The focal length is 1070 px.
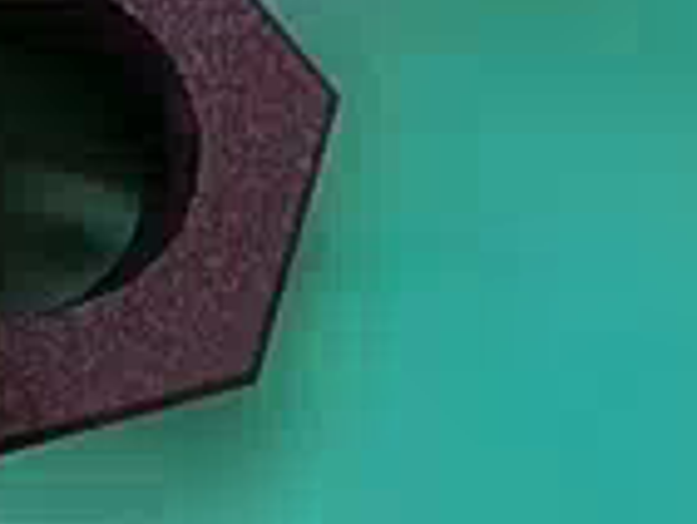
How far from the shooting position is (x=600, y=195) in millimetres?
364

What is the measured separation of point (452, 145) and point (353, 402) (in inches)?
3.56

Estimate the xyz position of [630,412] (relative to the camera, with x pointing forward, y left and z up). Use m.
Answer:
(0.358, -0.097, -0.052)

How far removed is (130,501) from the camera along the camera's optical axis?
0.334 m

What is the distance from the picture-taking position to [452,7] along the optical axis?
1.190ft

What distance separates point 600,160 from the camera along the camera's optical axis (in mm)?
365

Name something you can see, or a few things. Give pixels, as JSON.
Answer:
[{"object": "nut", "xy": [254, 205]}]

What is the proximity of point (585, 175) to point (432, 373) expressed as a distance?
87 mm

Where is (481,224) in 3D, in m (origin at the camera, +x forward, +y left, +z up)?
(0.356, -0.045, 0.012)

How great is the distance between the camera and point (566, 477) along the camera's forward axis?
35.2 cm

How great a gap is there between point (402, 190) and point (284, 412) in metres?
0.080

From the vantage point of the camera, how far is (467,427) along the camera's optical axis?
34.9 cm

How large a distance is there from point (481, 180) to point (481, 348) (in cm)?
5.6

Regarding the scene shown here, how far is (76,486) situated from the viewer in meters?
0.334

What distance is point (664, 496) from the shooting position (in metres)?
0.357
